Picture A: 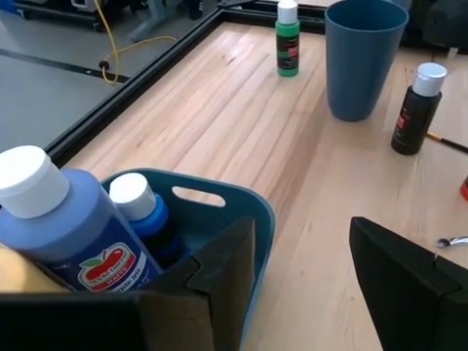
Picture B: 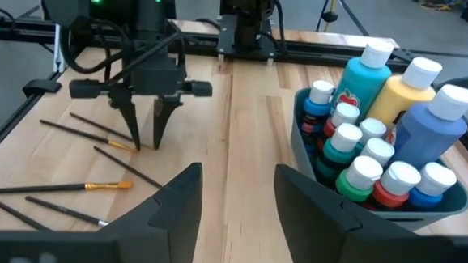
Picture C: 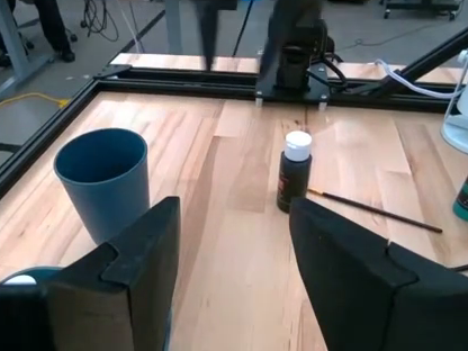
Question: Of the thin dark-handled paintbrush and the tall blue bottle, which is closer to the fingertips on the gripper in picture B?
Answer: the tall blue bottle

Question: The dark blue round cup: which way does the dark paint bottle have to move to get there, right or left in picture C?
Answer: left

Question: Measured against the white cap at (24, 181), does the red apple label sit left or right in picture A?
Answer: right

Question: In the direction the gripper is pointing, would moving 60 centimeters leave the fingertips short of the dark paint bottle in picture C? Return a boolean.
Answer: false

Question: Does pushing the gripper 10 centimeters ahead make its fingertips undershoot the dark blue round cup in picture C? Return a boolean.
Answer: true

